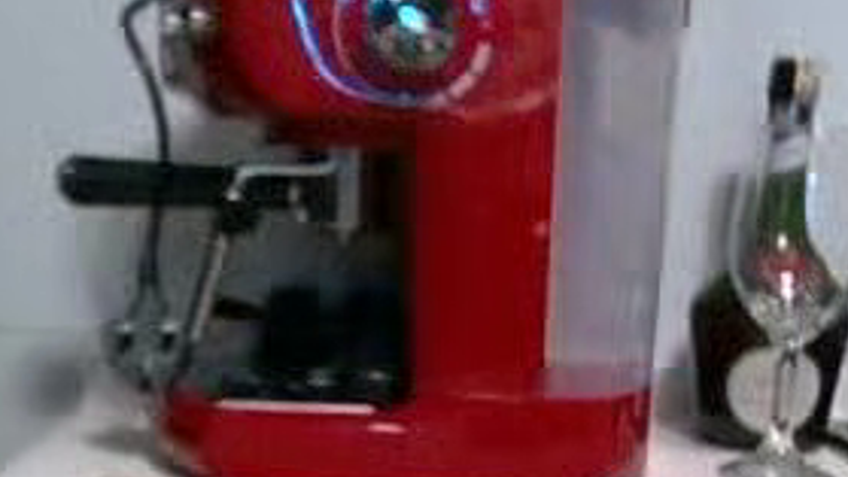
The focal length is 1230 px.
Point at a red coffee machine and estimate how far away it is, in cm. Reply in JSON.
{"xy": [469, 83], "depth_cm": 53.2}
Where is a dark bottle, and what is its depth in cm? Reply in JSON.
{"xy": [734, 356], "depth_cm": 68.1}
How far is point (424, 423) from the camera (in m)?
0.558
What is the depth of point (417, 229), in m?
0.546
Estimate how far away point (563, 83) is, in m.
0.541
